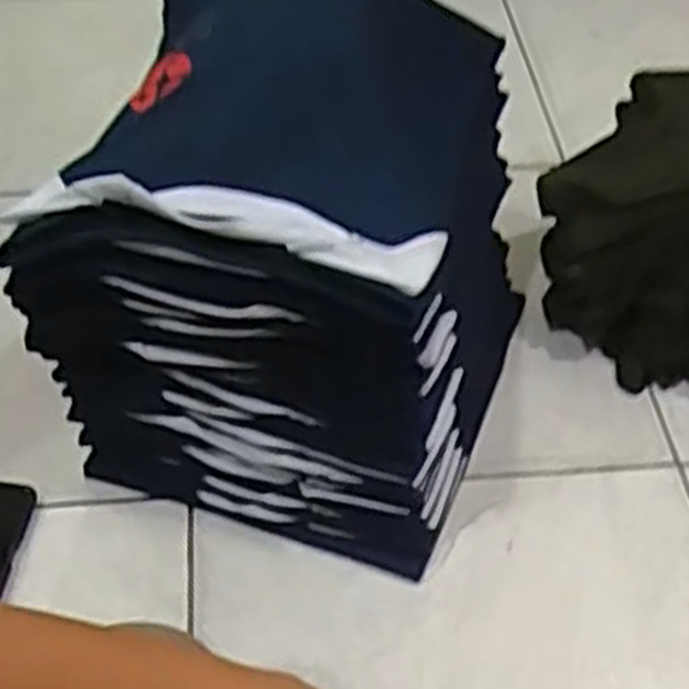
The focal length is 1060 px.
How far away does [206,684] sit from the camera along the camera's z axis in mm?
507

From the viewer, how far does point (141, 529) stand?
0.84m

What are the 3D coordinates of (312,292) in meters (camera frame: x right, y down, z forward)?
(-0.020, -0.032, 0.652)

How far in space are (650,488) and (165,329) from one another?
1.388ft

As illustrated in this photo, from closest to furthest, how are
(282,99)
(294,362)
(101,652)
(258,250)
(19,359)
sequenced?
(101,652) → (258,250) → (294,362) → (282,99) → (19,359)

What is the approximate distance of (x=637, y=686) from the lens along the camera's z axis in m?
0.74

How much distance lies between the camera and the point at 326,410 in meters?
0.74

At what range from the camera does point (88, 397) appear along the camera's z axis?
0.82 meters

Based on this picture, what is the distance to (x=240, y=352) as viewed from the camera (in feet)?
2.37

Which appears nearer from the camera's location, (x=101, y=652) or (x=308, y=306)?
(x=101, y=652)

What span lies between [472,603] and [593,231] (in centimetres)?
36.1

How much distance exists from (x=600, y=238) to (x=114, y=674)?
2.036 ft

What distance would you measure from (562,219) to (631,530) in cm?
31.5

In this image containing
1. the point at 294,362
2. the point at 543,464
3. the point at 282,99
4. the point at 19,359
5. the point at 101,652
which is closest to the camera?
the point at 101,652

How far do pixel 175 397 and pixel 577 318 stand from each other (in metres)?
0.39

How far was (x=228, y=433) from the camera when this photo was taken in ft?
2.61

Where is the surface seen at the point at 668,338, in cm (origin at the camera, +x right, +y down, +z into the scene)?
(28.6, -0.5, 93.5)

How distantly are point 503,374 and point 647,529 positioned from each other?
193mm

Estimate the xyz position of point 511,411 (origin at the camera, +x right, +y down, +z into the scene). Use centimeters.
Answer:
(14.6, 5.9, 92.3)

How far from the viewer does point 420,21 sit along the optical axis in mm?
833

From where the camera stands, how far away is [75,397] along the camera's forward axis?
2.730 ft

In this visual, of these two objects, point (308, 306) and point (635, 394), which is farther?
point (635, 394)
